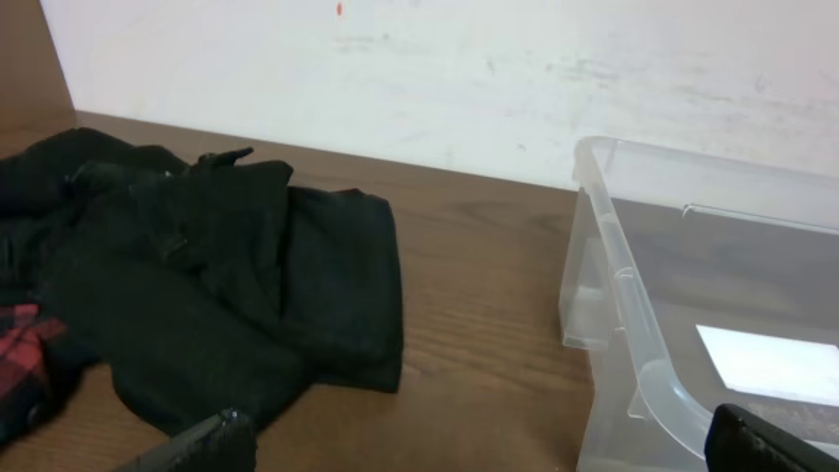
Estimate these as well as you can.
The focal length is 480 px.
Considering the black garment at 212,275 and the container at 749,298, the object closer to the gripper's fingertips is the black garment.
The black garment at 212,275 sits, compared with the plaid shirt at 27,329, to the right in the photo.
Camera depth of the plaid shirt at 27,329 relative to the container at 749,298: closer.
